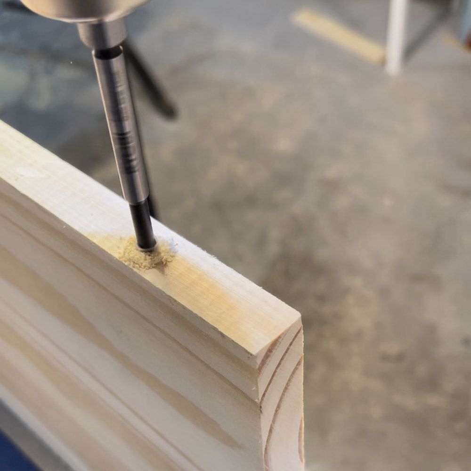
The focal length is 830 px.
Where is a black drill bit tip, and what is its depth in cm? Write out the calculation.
Location: (142, 225)
Edge pixels: (138, 203), (148, 250)
Size in the image = √((148 - 138)² + (250 - 203)²) = 48 px
Actual size ≈ 1.5 cm
Distance = focal length · actual size / size in the image = 830 · 1.5 / 48 = 25.9 cm
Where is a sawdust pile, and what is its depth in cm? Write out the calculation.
Location: (147, 257)
Edge pixels: (117, 255), (174, 254)
Size in the image = √((174 - 117)² + (255 - 254)²) = 57 px
Actual size ≈ 1.8 cm
Distance = focal length · actual size / size in the image = 830 · 1.8 / 57 = 26.2 cm
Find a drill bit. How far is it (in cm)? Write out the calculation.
Location: (121, 120)
Edge pixels: (101, 22), (148, 248)
Size in the image = √((148 - 101)² + (248 - 22)²) = 231 px
Actual size ≈ 6.3 cm
Distance = focal length · actual size / size in the image = 830 · 6.3 / 231 = 22.6 cm
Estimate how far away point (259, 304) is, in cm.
24.4
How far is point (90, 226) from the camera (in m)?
0.265
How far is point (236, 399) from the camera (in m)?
0.246
